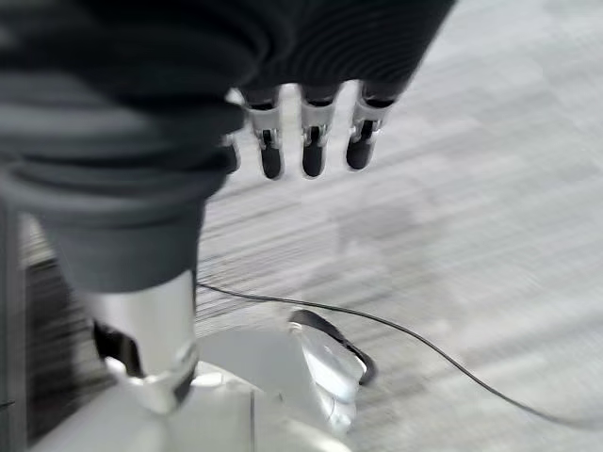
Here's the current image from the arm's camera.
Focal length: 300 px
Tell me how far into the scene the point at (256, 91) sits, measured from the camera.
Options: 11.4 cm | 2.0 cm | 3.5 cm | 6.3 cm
11.4 cm

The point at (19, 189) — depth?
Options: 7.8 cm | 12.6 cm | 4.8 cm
4.8 cm

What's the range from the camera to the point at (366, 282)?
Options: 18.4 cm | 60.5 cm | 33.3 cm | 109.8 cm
60.5 cm

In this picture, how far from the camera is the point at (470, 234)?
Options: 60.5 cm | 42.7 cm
60.5 cm

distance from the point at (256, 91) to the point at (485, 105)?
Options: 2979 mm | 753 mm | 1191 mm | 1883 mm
753 mm

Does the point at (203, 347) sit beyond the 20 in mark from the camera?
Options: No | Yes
No

